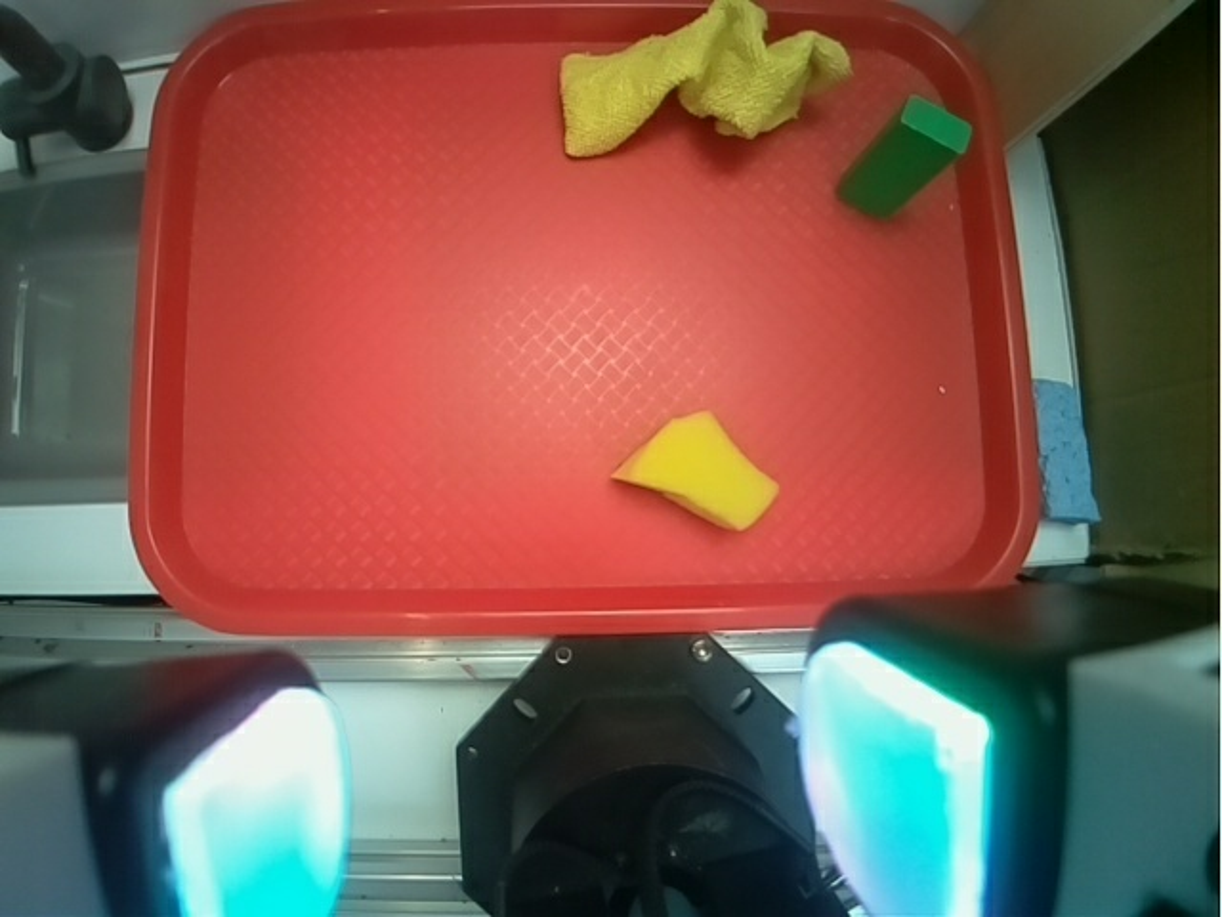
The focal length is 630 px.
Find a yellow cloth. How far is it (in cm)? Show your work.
Position in the image: (697, 79)
Edge pixels: (561, 89), (849, 56)
Size in pixels = sqrt((849 - 561)^2 + (89 - 56)^2) = 290 px
Actual size: about 12.9 cm
Distance from the camera = focal length * actual size / size in pixels = 630 * 12.9 / 290 = 28.0 cm
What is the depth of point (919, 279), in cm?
30.0
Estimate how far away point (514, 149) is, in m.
0.297
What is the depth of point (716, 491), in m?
0.274
